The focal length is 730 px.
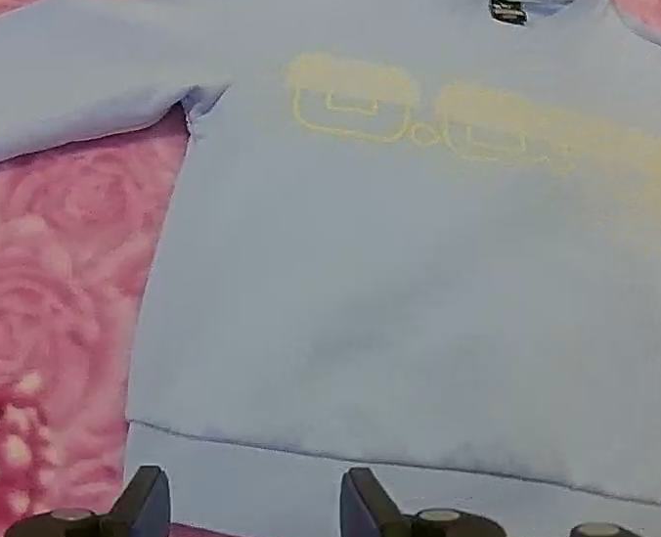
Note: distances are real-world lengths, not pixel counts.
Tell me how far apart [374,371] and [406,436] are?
4.5 cm

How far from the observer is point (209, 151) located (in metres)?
0.500

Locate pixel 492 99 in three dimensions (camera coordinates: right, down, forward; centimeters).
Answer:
(13.2, -13.8, 56.3)

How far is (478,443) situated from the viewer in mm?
415

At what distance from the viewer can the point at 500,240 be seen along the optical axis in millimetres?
493

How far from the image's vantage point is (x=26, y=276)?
0.436 m

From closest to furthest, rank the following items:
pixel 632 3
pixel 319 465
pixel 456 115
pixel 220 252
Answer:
pixel 319 465 → pixel 220 252 → pixel 456 115 → pixel 632 3

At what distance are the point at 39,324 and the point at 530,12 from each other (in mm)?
509

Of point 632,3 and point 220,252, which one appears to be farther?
point 632,3

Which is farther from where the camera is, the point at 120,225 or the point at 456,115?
the point at 456,115

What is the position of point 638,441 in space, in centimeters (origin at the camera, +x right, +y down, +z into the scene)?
(20.2, 10.9, 42.8)

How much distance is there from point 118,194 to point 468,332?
254mm

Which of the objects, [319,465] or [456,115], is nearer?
[319,465]

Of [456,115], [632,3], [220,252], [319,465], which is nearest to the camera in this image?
[319,465]

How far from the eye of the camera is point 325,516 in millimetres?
385

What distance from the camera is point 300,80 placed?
54.4 centimetres

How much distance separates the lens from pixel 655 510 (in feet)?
1.319

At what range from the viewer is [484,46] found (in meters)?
0.596

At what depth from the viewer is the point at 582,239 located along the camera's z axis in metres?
0.506

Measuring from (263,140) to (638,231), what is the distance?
11.51 inches

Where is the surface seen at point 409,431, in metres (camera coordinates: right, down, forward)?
(0.047, 0.096, 0.415)

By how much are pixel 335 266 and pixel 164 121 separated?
0.175 metres

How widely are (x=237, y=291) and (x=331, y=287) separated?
6.1 centimetres
